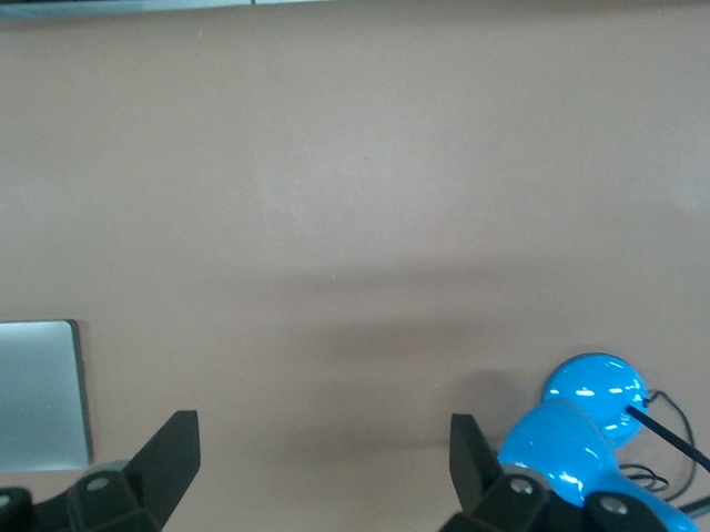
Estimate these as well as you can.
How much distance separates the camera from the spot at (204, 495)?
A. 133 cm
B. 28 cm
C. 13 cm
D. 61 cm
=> D
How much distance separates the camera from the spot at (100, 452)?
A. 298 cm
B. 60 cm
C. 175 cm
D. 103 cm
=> B
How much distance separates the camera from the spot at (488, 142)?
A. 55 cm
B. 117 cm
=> A
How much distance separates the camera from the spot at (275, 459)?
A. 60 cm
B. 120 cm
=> A
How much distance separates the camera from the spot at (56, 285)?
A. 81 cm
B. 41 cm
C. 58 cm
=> C
